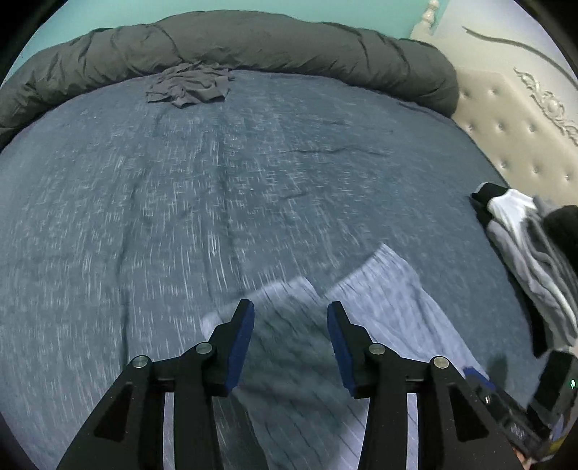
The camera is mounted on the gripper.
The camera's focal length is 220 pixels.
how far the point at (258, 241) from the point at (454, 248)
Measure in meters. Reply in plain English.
About 0.287 metres.
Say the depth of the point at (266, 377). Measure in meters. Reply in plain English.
It's 0.145 metres away.
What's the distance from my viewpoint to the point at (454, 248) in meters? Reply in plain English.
About 0.276 metres.
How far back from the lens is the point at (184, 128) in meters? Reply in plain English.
It's 0.272 metres away.
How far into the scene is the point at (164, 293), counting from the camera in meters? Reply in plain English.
I'd estimate 0.164 metres.
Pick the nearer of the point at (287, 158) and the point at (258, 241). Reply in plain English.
The nearer one is the point at (258, 241).
